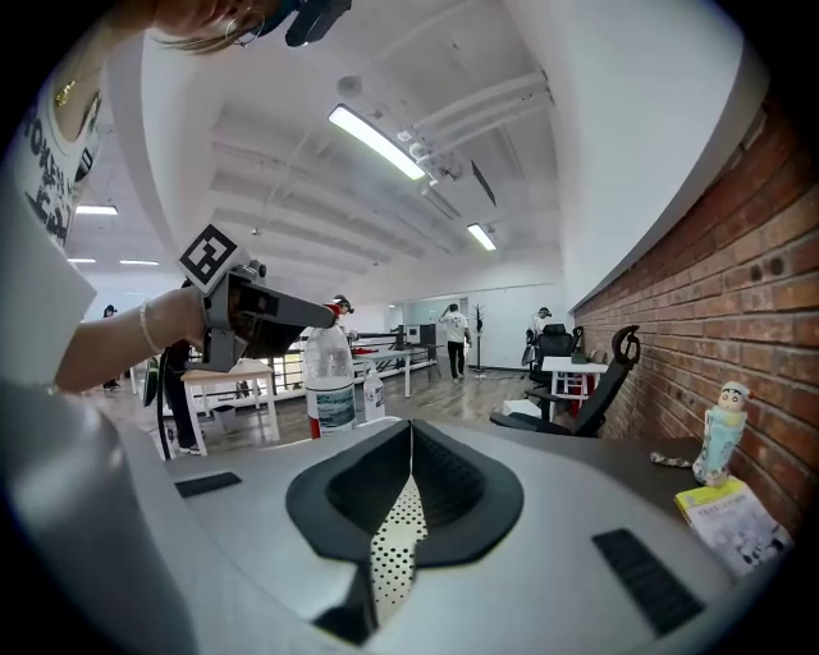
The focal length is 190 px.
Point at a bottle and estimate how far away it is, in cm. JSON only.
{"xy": [328, 358], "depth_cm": 22.5}
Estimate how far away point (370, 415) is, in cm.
68.8
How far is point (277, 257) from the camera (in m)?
4.857
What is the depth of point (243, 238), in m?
3.683
